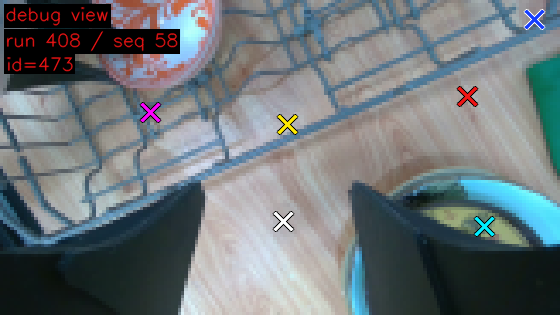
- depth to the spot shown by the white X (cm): 29
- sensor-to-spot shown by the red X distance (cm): 26
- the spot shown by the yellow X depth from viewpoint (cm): 28
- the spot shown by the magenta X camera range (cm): 29
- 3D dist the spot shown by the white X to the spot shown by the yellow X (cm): 10
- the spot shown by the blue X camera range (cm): 25
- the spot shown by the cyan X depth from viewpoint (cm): 24
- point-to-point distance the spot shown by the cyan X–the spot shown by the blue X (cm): 19
